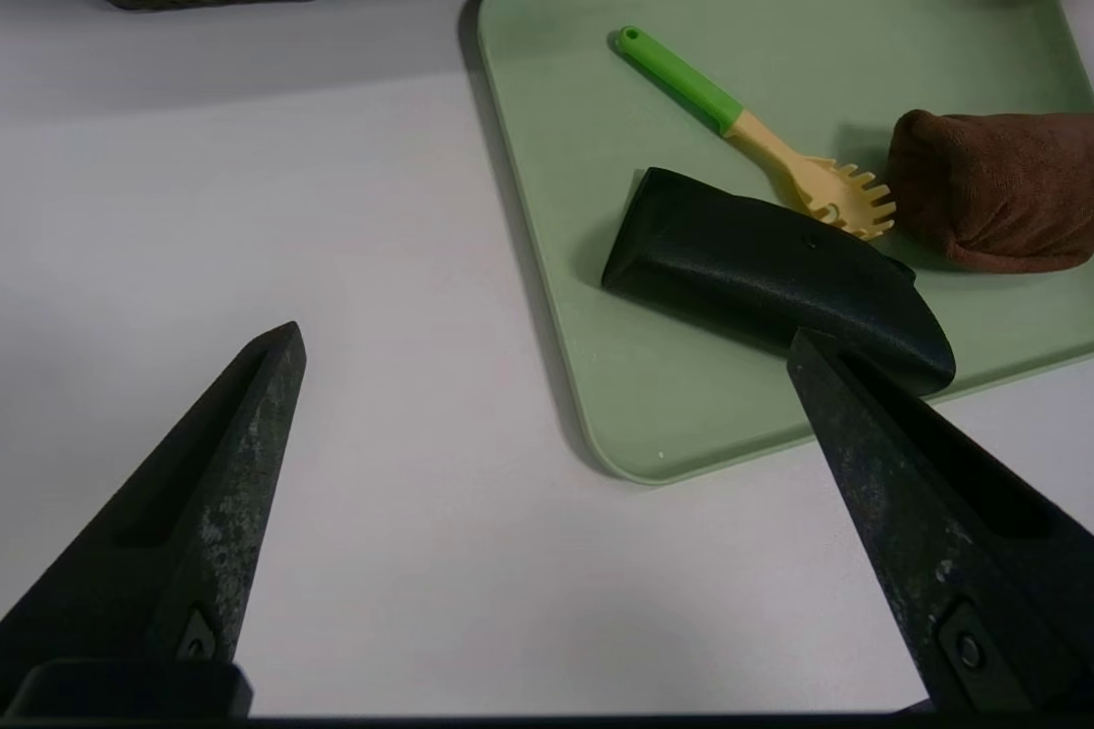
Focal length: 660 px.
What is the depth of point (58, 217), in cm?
27.8
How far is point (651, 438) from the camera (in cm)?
31.6
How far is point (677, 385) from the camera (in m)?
0.32
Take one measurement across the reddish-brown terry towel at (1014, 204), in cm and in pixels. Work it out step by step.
True span ≈ 8.2 cm
Edge pixels: (1013, 272), (1016, 115)
Span in the image = √((1016 - 1013)² + (272 - 115)²) = 157 px
